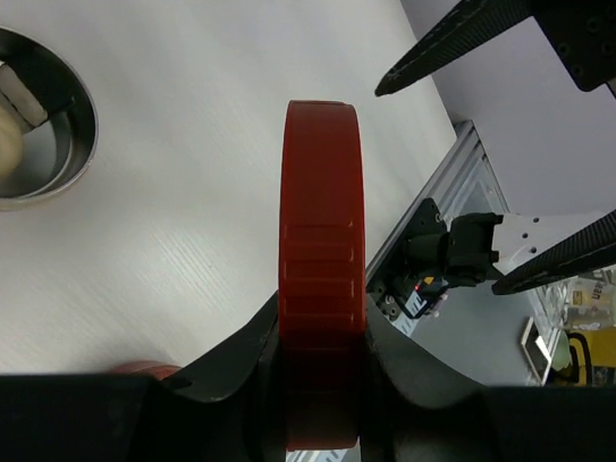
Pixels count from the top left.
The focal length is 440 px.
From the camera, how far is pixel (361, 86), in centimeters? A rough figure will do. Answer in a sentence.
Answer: Pixel (361, 86) appears at a camera distance of 60 centimeters.
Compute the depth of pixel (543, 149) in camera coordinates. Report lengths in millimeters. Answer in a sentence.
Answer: Along the camera's viewing axis, pixel (543, 149) is 763 millimeters out.
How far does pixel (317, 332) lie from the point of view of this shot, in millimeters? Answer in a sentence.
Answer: From where the picture was taken, pixel (317, 332) is about 102 millimeters away.
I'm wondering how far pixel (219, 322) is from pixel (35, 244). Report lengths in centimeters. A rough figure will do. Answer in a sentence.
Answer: The estimated distance from pixel (219, 322) to pixel (35, 244) is 17 centimeters.
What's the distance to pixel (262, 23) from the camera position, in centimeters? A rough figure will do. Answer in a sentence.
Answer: The estimated depth of pixel (262, 23) from the camera is 49 centimeters.
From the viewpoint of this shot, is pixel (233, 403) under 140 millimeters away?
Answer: yes
